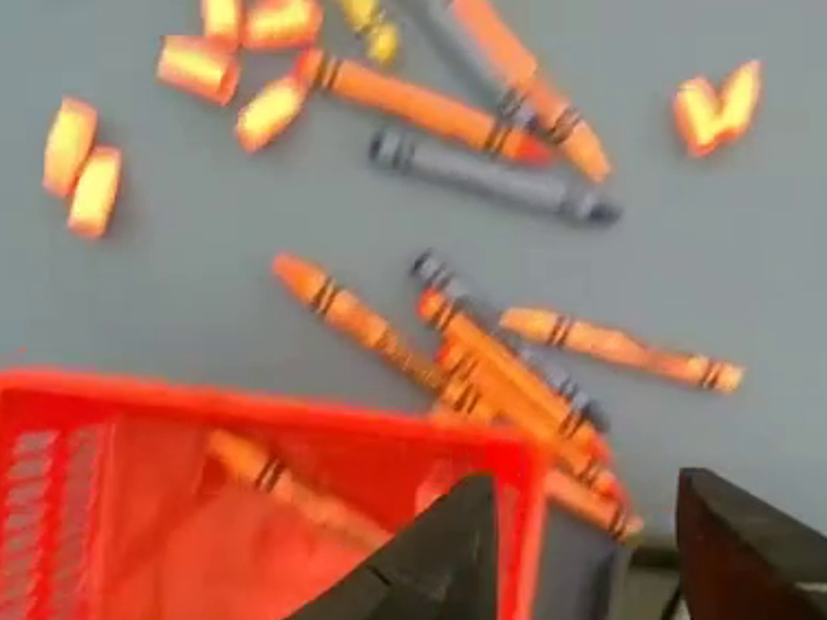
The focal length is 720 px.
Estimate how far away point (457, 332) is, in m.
0.251
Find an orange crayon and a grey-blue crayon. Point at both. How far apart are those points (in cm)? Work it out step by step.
Orange crayon: pixel (347, 78), depth ≈ 23.9 cm
Grey-blue crayon: pixel (543, 190), depth ≈ 25.6 cm
Offset across the image ≈ 7.4 cm
Depth offset = 25.6 - 23.9 = 1.7 cm
Distance = √(offset across the image² + depth offset²) = √(7.4² + 1.7²) = 7.6 cm
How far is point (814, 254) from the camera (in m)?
0.281
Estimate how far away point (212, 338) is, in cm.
24.2
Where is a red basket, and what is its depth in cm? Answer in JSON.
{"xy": [43, 565], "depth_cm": 21.3}
